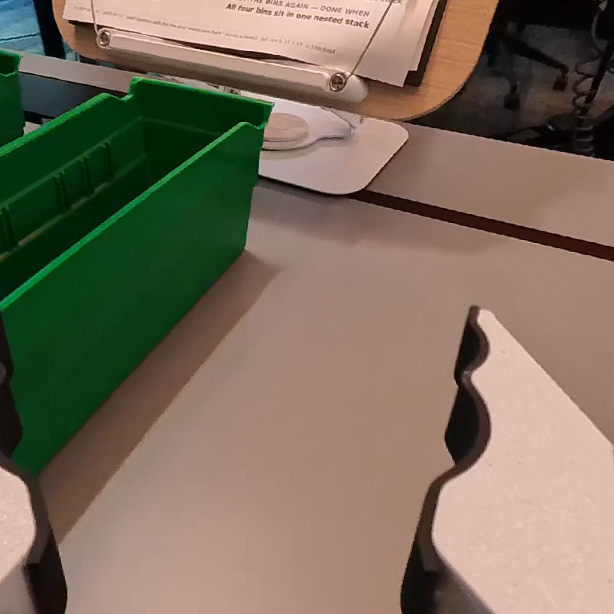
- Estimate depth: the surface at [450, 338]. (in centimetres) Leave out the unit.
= 35
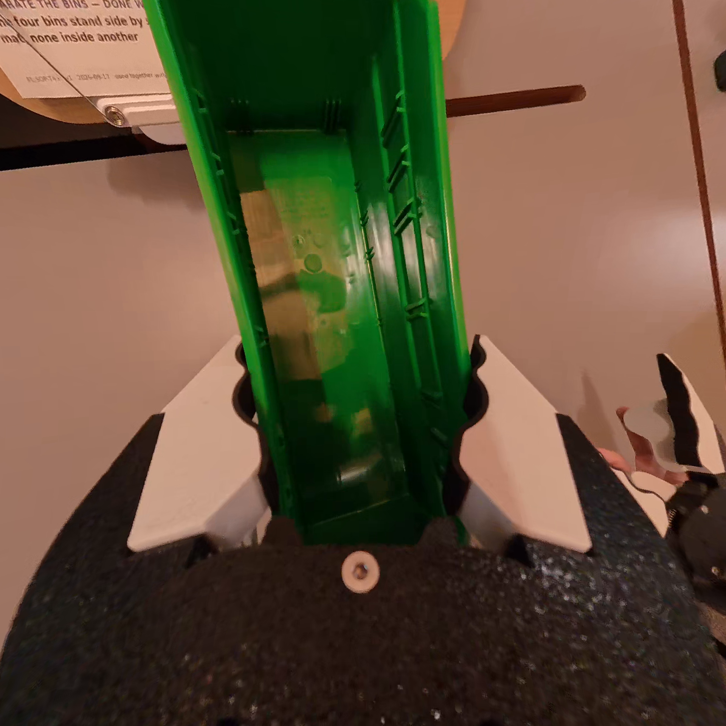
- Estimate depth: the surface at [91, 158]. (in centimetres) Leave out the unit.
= 31
